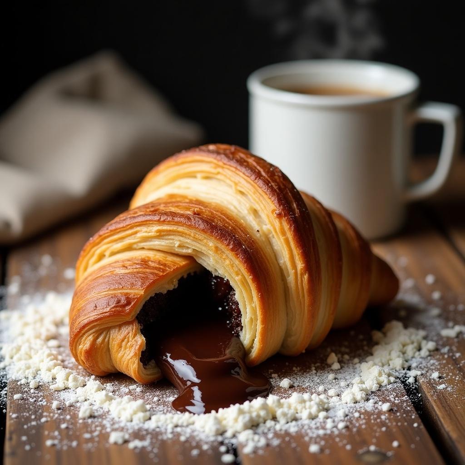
Question: What is the depth value of the chocolate croissant at column 234, row 249? Use cm. Reply in plain English.
Answer: 41.0 cm.

Question: What is the depth value of the white ceramic mug? Use cm. Reply in plain English.
Answer: 52.5 cm.

Question: What is the depth value of the mug rim? Use cm. Reply in plain English.
Answer: 52.0 cm.

Question: What is the depth value of pixel column 259, row 118? Use cm. Reply in plain English.
Answer: 54.6 cm.

